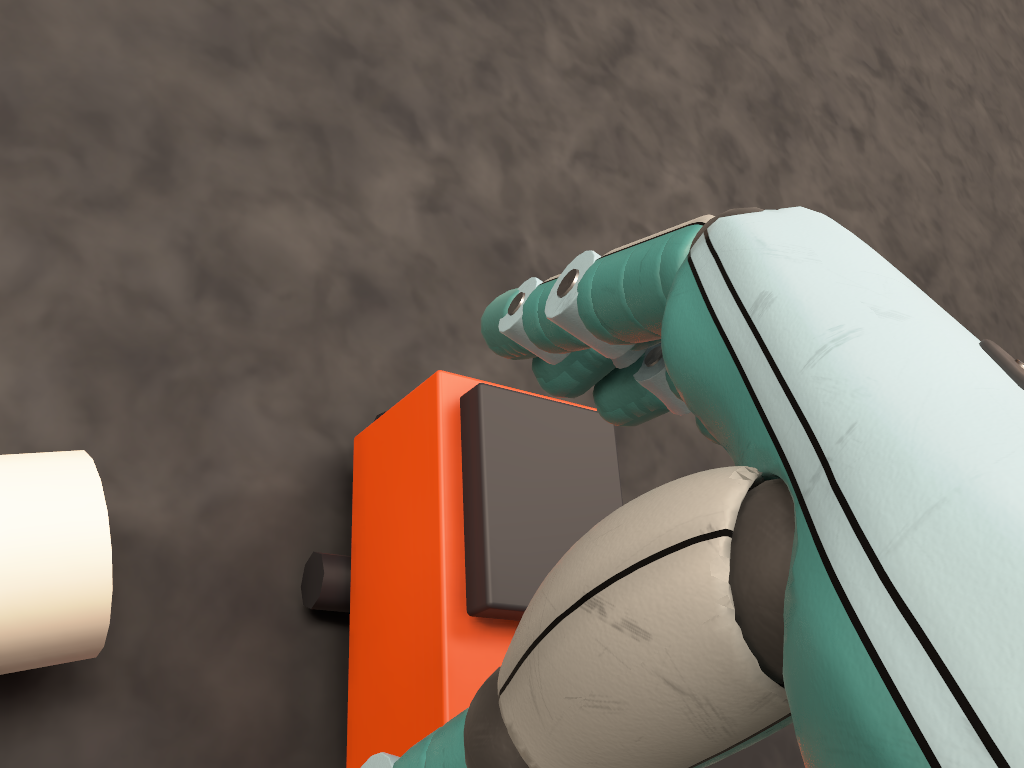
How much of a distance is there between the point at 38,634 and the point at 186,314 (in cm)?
17.6

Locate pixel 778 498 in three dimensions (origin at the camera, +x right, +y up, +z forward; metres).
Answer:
(0.028, -0.012, 0.099)

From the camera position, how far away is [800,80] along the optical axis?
853 millimetres

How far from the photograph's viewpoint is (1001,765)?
0.067m

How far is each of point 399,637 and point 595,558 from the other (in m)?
0.274

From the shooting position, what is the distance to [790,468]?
0.097 metres

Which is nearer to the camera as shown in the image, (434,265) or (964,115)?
(434,265)

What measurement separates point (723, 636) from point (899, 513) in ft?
0.075

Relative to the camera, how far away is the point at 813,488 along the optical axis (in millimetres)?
92

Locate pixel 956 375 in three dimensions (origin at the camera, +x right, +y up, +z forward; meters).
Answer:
(0.045, 0.001, 0.096)

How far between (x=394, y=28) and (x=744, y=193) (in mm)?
309

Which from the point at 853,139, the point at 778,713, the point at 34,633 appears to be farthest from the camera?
the point at 853,139

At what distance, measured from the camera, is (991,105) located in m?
1.089

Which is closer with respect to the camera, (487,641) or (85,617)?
(85,617)

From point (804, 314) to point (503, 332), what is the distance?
10.3 centimetres

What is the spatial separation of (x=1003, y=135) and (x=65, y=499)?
1092 mm

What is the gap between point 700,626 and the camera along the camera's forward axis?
9.6 cm

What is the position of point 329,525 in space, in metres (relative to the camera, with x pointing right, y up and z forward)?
(-0.087, -0.067, 0.449)

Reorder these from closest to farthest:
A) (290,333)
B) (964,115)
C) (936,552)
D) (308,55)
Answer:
(936,552) → (290,333) → (308,55) → (964,115)

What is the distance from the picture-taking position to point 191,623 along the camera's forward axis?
39.9 cm

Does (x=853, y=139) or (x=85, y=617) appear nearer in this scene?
(x=85, y=617)

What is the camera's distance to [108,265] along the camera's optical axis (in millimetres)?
430

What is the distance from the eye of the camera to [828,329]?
0.106 metres
